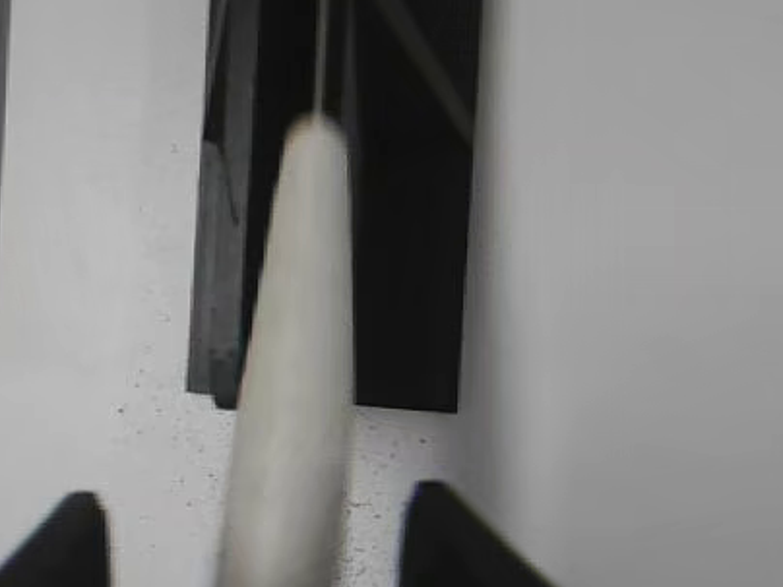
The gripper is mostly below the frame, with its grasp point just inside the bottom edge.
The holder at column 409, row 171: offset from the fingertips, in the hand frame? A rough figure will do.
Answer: Relative to the gripper's fingertips, the holder at column 409, row 171 is positioned 46mm to the right, 13mm up and 164mm forward.
